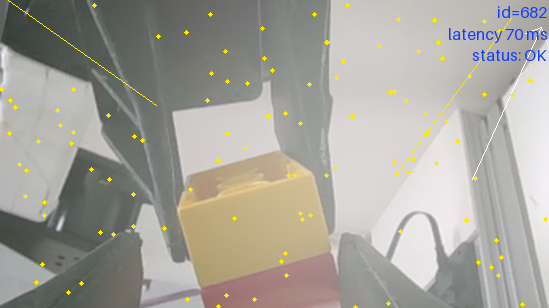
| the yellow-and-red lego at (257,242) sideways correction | Right: 0.2 in |
